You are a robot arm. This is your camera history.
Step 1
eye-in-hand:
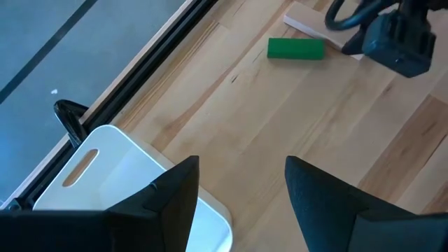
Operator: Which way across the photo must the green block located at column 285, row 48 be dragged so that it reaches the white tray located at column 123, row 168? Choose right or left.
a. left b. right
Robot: a
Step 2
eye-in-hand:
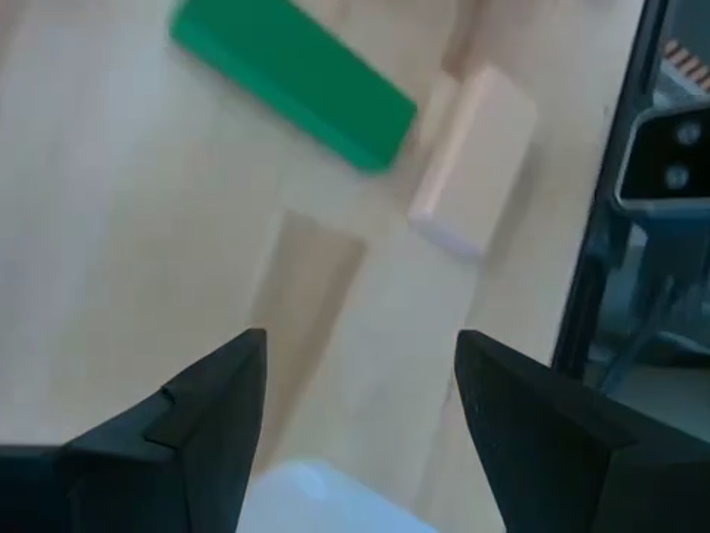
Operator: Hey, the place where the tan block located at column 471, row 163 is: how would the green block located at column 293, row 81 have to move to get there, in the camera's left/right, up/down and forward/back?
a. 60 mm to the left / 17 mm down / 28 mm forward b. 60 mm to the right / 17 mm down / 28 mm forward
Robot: b
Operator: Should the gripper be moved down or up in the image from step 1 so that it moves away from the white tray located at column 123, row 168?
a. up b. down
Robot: a
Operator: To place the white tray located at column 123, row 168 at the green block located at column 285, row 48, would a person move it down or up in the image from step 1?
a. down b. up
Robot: b
